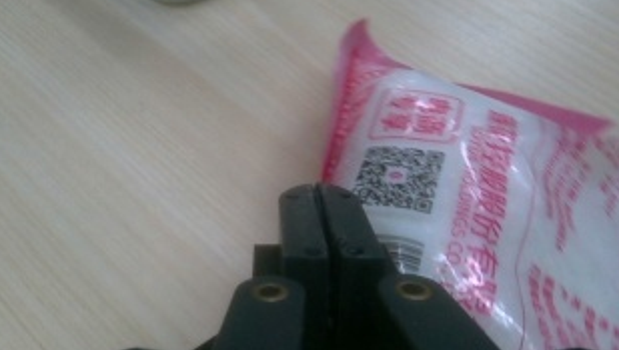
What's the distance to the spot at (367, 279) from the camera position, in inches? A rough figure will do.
3 in.
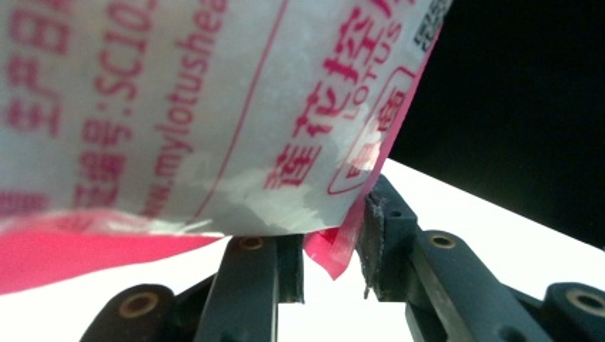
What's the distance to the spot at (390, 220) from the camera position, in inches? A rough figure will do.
3 in.
